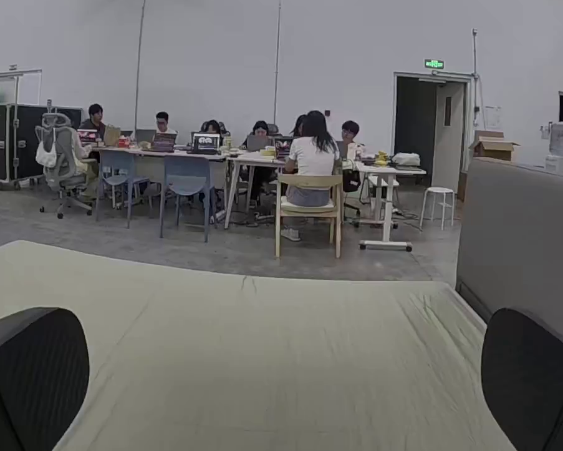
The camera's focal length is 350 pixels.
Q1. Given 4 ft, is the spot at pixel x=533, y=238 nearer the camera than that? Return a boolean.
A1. True

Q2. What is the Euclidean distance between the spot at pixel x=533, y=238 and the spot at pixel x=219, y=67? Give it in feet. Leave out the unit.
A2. 19.0

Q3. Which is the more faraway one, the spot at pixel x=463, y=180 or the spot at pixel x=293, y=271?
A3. spot at pixel x=463, y=180

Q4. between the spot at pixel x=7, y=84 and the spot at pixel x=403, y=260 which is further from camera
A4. spot at pixel x=7, y=84

